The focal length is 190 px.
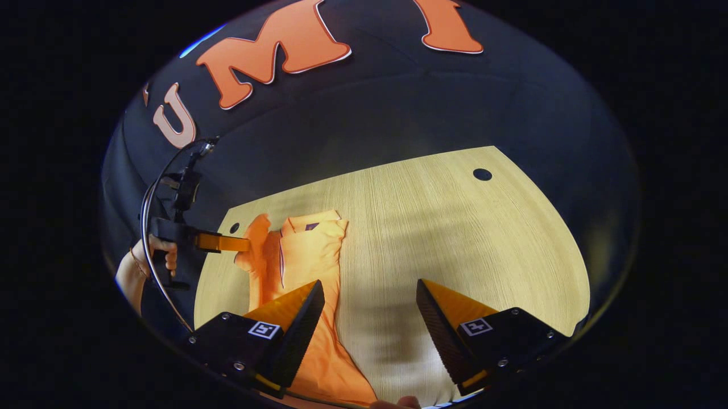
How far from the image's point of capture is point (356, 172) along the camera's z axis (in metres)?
0.569

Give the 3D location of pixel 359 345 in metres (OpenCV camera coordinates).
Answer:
(-0.009, 0.250, 0.217)

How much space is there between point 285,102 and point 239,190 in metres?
0.441

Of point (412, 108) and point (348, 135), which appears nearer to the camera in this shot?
point (412, 108)

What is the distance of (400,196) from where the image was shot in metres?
0.439

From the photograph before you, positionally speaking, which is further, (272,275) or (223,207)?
(223,207)

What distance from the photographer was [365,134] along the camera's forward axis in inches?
17.77

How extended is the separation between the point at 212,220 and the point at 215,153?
15.96 inches

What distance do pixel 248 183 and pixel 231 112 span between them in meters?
0.315

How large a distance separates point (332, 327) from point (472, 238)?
30.9 cm

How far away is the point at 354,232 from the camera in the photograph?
15.75 inches

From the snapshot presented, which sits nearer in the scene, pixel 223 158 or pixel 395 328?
pixel 395 328

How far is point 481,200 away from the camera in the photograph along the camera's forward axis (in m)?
0.349

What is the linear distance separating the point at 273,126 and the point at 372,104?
26.5 cm

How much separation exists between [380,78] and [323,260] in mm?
463

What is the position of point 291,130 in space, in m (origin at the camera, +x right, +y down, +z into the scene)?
(-0.196, -0.236, 0.416)

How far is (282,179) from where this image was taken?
1.883 feet

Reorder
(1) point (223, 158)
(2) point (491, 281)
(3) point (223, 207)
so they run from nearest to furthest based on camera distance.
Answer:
(2) point (491, 281), (1) point (223, 158), (3) point (223, 207)

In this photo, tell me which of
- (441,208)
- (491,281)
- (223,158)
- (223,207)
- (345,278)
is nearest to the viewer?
(491,281)

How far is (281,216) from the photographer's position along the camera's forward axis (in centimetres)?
52.5

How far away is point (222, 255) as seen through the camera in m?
0.468

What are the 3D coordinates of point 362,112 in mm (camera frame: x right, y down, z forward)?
(-6, -268, 389)

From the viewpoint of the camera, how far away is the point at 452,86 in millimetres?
304
